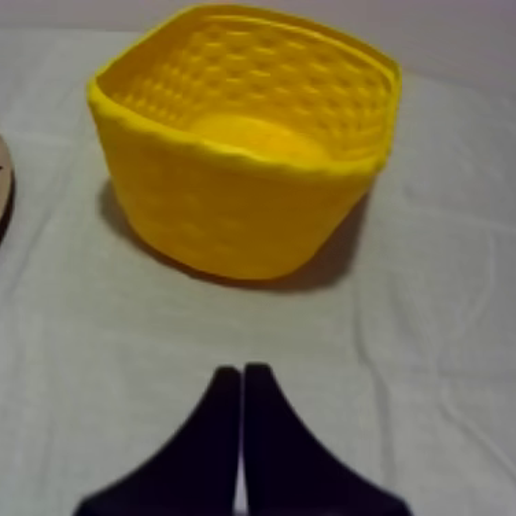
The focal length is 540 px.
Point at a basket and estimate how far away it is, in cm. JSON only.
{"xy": [243, 103], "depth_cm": 46.6}
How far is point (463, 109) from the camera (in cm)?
58.9
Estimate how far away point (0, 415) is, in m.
0.250
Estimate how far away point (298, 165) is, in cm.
26.2
